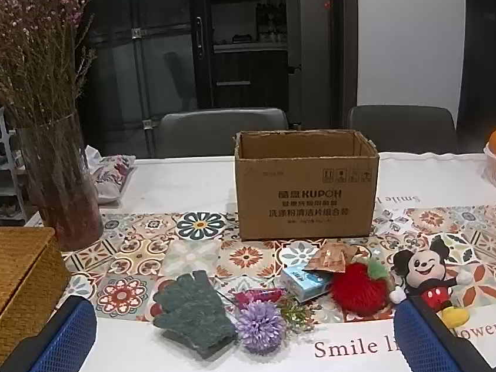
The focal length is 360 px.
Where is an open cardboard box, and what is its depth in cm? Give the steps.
Pixel: (306, 193)
Edge pixels: (235, 186), (377, 183)
Apparent size = sqrt((377 - 235)^2 + (186 - 183)^2) = 142 px
Physical size ≈ 23.0 cm
Depth = focal length * physical size / apparent size = 360 * 23.0 / 142 = 58.3 cm
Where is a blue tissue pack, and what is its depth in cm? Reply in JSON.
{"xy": [306, 284], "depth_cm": 47.1}
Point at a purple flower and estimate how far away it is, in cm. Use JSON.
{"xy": [261, 325], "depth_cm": 39.8}
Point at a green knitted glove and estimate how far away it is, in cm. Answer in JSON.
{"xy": [194, 315], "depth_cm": 42.4}
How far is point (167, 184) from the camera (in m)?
0.838
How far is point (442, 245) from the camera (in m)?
0.487
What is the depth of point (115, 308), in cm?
49.0
